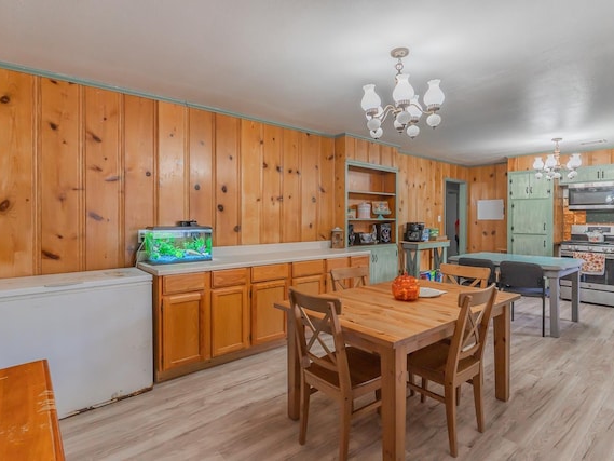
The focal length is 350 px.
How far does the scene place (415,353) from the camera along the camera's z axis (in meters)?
2.19

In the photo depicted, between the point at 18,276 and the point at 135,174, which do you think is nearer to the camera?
the point at 18,276

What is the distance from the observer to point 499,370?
7.96 feet

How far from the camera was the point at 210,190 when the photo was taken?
3620 mm

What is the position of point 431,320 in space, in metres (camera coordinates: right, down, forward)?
(0.67, 0.48, 1.88)

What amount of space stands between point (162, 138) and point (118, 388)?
210 cm

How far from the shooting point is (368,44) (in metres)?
2.22

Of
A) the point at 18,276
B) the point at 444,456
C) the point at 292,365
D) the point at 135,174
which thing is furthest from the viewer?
the point at 135,174

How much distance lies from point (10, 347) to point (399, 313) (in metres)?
2.33

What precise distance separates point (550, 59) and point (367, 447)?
2.80 metres

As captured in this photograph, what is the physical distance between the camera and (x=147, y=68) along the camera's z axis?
8.75 ft

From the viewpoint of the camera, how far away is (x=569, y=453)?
1.88 meters

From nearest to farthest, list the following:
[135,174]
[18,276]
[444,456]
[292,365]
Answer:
1. [444,456]
2. [292,365]
3. [18,276]
4. [135,174]

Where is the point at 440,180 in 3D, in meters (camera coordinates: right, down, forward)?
(2.52, -0.93, 6.55)

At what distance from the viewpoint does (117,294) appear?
8.39 feet

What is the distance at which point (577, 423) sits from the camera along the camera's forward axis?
7.05 ft

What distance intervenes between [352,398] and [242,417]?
3.05 feet

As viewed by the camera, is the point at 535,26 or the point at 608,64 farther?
the point at 608,64

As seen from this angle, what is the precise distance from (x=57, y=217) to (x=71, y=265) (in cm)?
39

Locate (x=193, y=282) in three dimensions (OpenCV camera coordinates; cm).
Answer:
(-93, 43, 294)

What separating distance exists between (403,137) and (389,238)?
4.66 ft

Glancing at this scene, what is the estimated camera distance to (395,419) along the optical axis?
65.7 inches

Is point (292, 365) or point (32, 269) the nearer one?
point (292, 365)
